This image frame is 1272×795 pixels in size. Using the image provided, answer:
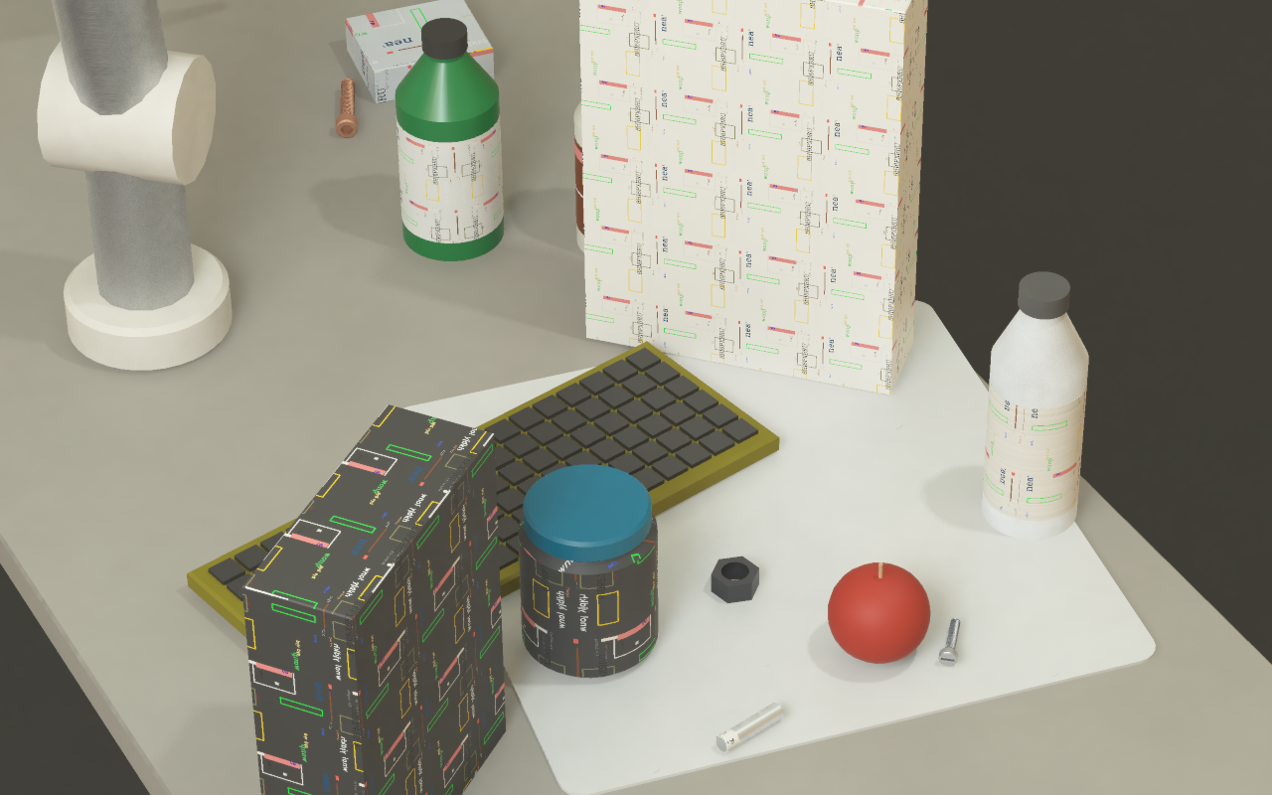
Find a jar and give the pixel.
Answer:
(588, 571)

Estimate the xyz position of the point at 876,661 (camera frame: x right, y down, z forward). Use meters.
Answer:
(0.140, 0.154, 2.286)

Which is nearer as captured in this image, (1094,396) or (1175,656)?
(1175,656)

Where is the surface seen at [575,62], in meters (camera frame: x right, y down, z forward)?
(-0.043, -0.241, 2.816)

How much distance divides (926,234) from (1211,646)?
6.025 feet

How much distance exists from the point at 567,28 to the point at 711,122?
454mm

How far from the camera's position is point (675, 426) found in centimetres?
245.9

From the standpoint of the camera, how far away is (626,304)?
252.7 centimetres

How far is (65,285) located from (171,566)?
0.26 m

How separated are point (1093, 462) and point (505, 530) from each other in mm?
1539

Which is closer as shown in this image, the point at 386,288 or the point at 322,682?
the point at 322,682

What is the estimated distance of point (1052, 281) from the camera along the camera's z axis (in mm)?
2313

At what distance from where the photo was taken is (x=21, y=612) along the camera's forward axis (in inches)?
144.19

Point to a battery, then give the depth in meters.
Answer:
[749,727], 2.248 meters

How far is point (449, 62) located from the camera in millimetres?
2554

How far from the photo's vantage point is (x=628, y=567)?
7.369ft

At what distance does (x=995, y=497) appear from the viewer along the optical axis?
93.92 inches

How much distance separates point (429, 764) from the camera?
2163 mm

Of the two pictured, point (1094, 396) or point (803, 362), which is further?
point (1094, 396)
